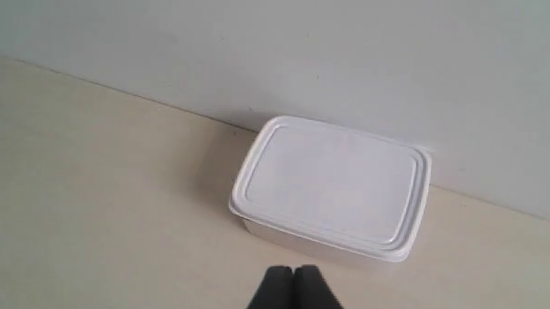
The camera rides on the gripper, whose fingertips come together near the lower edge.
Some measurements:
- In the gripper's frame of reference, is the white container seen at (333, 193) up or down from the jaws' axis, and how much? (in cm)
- down: 10.1 centimeters
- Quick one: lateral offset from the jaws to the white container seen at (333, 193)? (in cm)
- right: 4.7 centimeters
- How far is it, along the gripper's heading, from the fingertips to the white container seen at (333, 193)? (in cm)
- 31.4 centimeters
